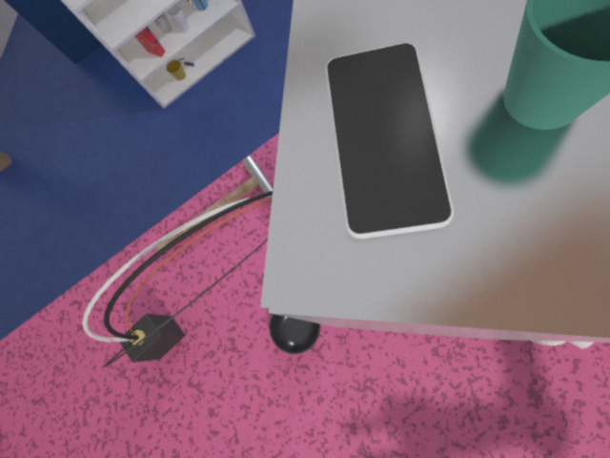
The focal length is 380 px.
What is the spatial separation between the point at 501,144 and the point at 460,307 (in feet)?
0.410

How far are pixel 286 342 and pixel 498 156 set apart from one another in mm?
563

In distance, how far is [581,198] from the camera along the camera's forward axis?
258mm

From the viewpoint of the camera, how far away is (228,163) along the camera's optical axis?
6.109 ft

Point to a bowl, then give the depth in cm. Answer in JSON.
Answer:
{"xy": [293, 334], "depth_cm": 74.3}

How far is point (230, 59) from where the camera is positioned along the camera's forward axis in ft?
6.679

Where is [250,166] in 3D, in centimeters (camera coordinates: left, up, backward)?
(12.2, 13.9, -83.7)

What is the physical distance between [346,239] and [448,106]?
0.132 m

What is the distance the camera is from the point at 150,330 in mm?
702

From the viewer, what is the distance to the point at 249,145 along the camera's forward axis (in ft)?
6.127

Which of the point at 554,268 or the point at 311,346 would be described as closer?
the point at 554,268

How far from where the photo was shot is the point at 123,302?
83.4 centimetres

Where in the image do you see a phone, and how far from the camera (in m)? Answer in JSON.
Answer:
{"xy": [386, 143], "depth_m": 0.287}

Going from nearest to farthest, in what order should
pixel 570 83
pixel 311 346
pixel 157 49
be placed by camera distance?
1. pixel 570 83
2. pixel 311 346
3. pixel 157 49

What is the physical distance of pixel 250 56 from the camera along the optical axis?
6.612 feet

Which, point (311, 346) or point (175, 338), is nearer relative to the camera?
point (311, 346)

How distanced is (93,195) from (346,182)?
2030mm

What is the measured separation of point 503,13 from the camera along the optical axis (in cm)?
30.8

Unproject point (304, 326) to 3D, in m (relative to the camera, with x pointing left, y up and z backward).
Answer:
(0.001, -0.193, -0.742)
